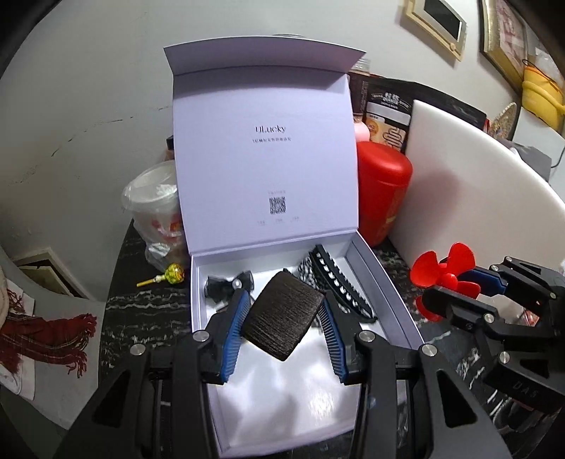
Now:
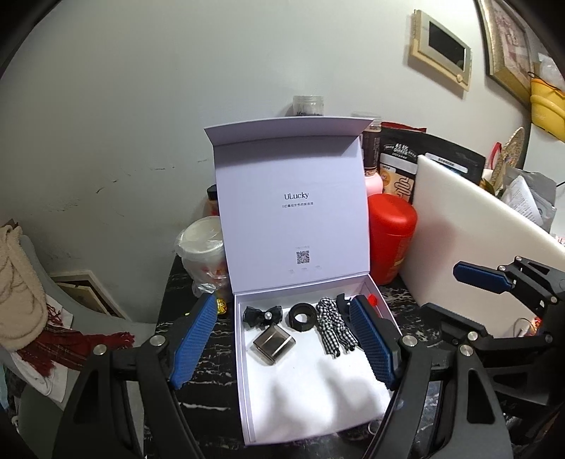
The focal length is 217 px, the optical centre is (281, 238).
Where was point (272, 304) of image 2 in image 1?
[239, 268]
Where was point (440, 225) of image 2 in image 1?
[441, 177]
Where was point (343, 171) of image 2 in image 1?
[328, 106]
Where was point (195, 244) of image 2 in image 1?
[144, 190]
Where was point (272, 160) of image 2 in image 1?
[243, 88]
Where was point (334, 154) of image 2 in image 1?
[318, 88]
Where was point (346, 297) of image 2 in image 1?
[331, 259]
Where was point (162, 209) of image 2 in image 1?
[119, 167]
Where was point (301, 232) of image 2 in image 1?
[276, 173]
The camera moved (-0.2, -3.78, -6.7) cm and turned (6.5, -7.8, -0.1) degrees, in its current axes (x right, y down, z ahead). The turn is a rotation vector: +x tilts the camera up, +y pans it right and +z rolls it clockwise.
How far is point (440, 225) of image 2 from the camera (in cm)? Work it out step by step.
Same point in image 1: (441, 177)
Lens distortion: too large to triangulate
Depth ~ 26.7 cm
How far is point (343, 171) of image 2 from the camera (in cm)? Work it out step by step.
Same point in image 1: (328, 106)
Lens distortion: too large to triangulate
Depth ~ 30.6 cm
